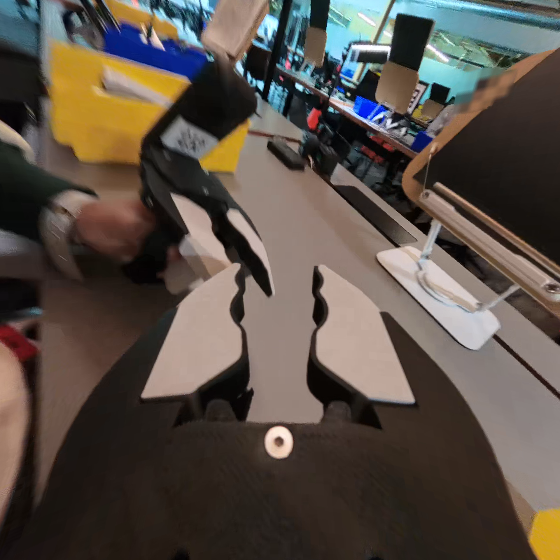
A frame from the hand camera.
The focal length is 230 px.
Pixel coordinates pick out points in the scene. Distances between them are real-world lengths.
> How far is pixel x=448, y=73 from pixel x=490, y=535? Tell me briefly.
Pixel x=448, y=73 and pixel x=490, y=535 are 7.449 m apart.
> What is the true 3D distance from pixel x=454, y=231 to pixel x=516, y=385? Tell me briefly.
The estimated distance from pixel x=516, y=385 to pixel x=454, y=231 is 0.247 m.
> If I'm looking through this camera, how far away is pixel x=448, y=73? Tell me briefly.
From the lens, pixel x=448, y=73 is about 4.937 m away.
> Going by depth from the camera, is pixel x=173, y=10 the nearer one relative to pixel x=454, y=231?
no
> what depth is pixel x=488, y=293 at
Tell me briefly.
The distance from the camera to pixel x=488, y=293 is 0.523 m.
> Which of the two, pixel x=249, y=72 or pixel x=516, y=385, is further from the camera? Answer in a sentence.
In terms of distance to the camera, between pixel x=249, y=72 and pixel x=516, y=385 the larger belongs to pixel x=249, y=72.
